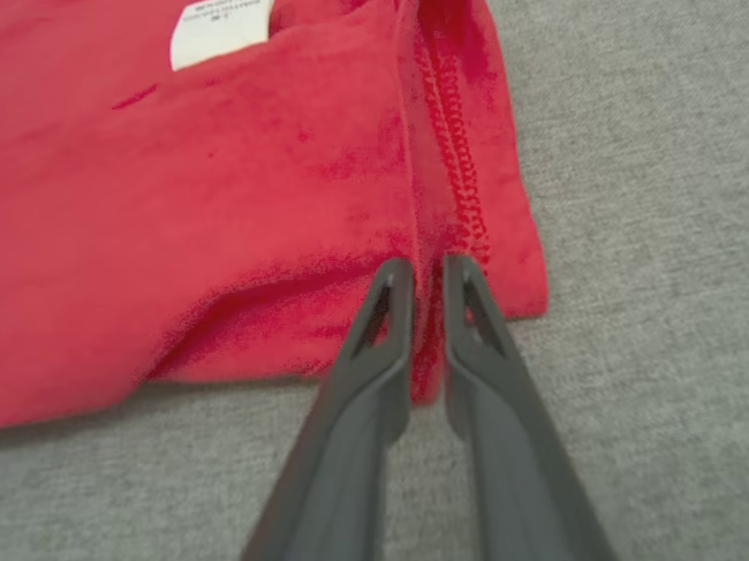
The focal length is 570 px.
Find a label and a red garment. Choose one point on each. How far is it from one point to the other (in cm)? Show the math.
Label: at (225, 20), depth ≈ 15.1 cm
Red garment: at (35, 221), depth ≈ 14.0 cm
Gap across the image ≈ 7.0 cm
Depth gap = 15.1 - 14.0 = 1.1 cm
Total distance = √(gap across the image² + depth gap²) = √(7.0² + 1.1²) = 7.1 cm
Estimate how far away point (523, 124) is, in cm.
13.9
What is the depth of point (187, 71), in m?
0.15
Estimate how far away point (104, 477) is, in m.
0.11
